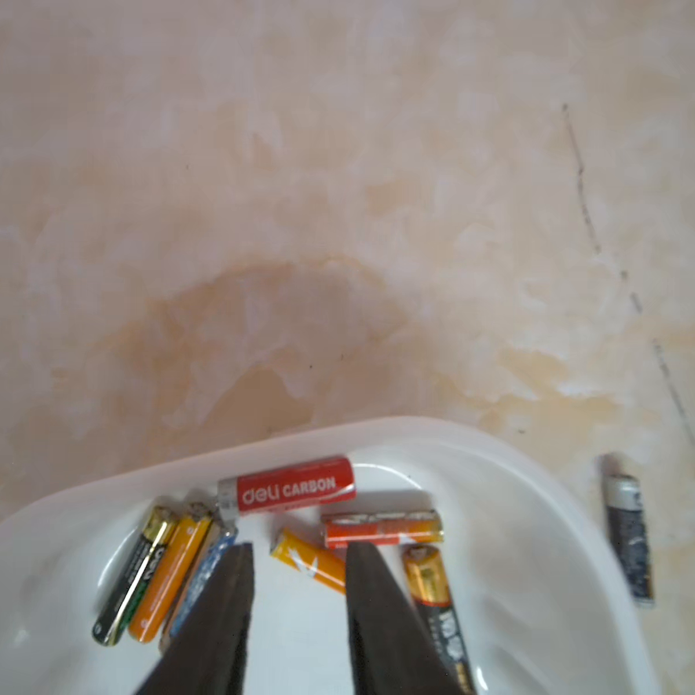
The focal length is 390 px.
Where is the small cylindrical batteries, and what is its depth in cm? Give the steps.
Location: (289, 487)
Opposite edges: (217, 501), (354, 475)
Size in the image = sqrt((354 - 217)^2 + (501 - 475)^2) = 139 px
Physical size ≈ 5.0 cm
Distance = focal length * physical size / size in the image = 390 * 5.0 / 139 = 14.0 cm
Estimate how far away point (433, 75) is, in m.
0.181
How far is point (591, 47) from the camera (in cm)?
18.5
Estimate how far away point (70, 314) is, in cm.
16.0
